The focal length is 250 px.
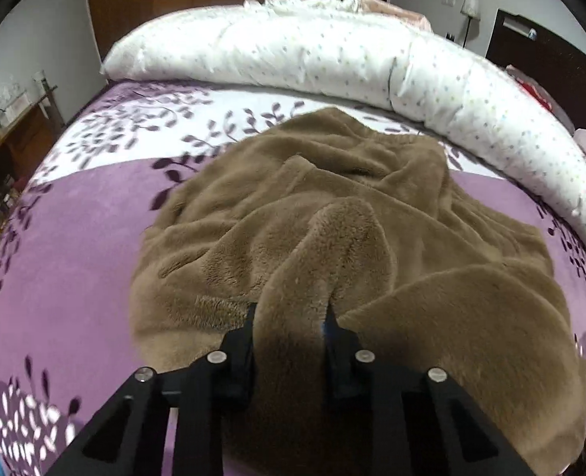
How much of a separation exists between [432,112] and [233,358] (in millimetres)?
425

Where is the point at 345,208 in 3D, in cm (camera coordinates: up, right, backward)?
(1.8, 3.1, -14.2)

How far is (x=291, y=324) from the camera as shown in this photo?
9.9 centimetres

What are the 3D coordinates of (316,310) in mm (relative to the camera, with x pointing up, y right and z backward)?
(-32, 11, -105)

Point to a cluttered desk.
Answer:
[12, 136]

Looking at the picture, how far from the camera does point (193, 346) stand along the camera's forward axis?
117 millimetres

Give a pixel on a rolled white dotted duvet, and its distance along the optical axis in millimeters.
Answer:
(334, 52), 305 millimeters

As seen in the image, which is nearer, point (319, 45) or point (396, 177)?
point (396, 177)

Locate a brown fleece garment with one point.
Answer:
(334, 200)

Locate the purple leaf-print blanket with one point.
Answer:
[75, 255]

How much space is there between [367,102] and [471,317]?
15.08 inches

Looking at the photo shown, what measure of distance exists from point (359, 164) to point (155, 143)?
0.279 metres

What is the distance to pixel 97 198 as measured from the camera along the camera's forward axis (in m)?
0.233

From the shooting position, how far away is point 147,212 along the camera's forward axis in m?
0.226

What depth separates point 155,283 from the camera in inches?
5.39

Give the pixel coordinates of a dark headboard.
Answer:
(553, 56)

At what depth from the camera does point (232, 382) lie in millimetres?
70

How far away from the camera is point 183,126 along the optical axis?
0.322 metres

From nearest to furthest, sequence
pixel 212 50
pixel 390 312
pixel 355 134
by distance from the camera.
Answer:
1. pixel 390 312
2. pixel 355 134
3. pixel 212 50

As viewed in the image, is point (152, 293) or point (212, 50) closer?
point (152, 293)

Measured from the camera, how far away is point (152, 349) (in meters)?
0.119

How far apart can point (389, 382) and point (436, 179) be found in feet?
0.685
